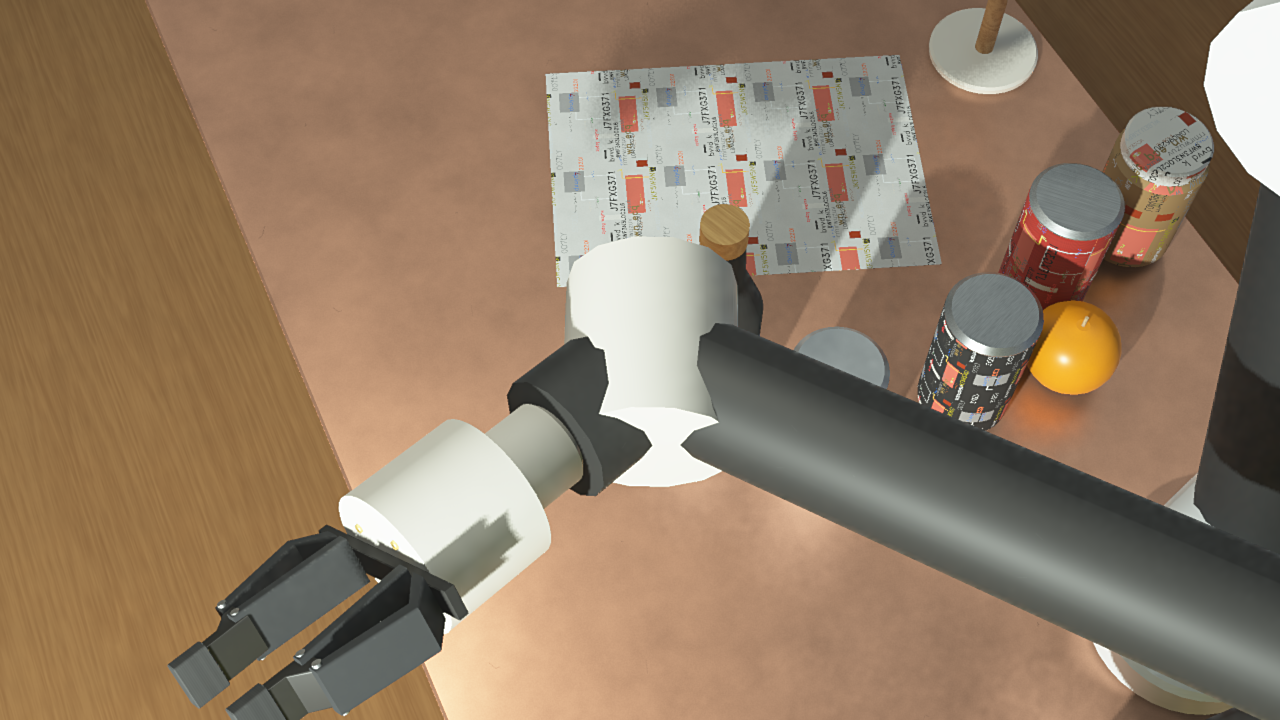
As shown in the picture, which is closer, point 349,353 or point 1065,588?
point 1065,588

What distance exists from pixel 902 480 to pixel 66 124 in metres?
1.759

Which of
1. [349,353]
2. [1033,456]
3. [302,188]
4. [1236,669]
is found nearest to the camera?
[1236,669]

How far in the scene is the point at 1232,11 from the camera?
2.270 meters

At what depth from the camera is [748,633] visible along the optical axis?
103.8 centimetres

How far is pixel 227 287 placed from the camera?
202.6 centimetres

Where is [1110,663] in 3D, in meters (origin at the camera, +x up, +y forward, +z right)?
(-0.201, 1.017, 0.312)

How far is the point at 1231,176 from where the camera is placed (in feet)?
6.959

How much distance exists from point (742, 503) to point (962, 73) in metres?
0.431

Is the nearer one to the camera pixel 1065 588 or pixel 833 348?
pixel 1065 588

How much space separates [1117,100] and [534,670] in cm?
149.8

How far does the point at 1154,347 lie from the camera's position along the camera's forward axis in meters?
1.150

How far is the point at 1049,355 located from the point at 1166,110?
199mm

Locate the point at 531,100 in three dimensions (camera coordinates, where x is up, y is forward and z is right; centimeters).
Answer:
(21.4, 126.4, -8.9)

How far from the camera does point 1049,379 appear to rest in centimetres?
109.9

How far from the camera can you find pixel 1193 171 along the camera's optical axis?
108.3cm

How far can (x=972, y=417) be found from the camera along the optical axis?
108.5 cm
